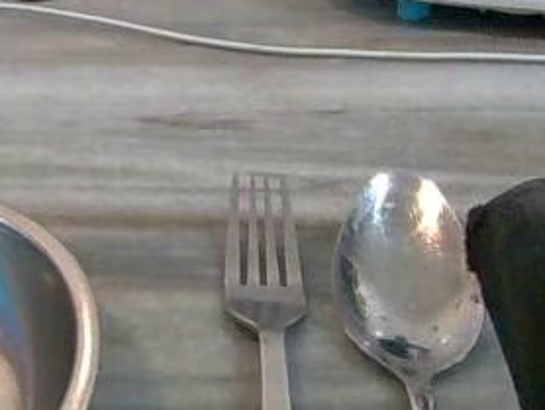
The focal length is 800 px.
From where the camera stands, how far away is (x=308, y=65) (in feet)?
1.263

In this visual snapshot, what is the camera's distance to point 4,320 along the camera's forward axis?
19.5 centimetres

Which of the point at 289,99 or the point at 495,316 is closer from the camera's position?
the point at 495,316

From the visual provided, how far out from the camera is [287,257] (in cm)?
24.9

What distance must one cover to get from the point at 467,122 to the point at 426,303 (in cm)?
13.3

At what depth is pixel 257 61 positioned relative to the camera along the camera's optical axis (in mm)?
384

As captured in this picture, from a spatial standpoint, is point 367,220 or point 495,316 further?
point 367,220

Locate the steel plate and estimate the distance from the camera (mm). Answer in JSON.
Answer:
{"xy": [22, 354], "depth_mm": 188}

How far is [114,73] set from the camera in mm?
366

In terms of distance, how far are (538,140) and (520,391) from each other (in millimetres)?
250

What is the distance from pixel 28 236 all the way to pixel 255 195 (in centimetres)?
9.9

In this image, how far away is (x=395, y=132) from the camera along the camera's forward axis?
33.0 centimetres

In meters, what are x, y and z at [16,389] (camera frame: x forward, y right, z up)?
(0.184, -0.061, -0.044)

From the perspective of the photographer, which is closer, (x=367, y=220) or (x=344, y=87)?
(x=367, y=220)

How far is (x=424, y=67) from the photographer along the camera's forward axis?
389mm

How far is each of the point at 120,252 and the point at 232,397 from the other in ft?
0.223

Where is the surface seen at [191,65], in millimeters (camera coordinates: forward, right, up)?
(379, -39, 67)

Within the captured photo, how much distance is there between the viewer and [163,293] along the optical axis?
0.233 meters
